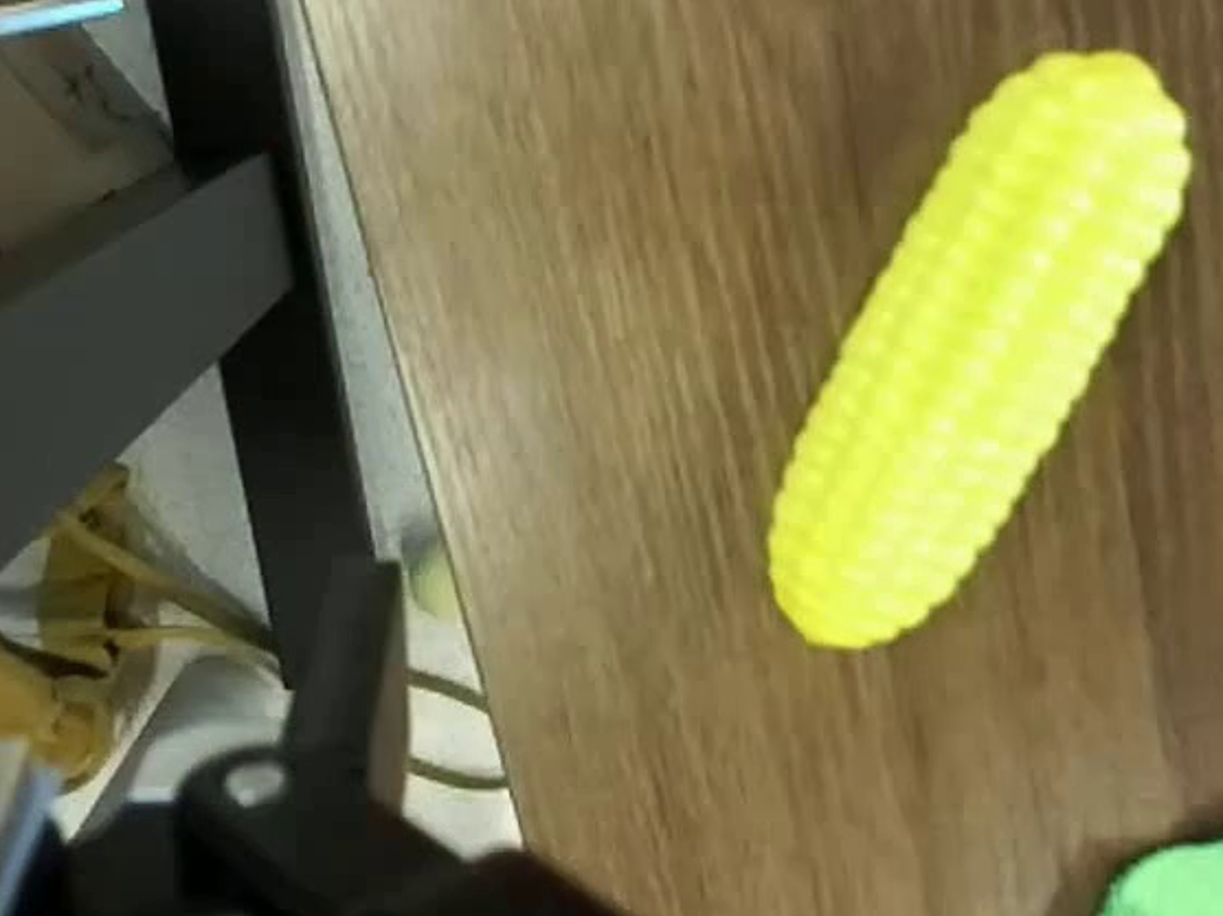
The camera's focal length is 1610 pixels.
1. Which side of the image is free of the yellow cob at (1050, 207), left or right?
[A] left [B] right
A
2. Would someone who claims the yellow cob at (1050, 207) lies right of the image centre be mistaken?
[A] yes [B] no
B
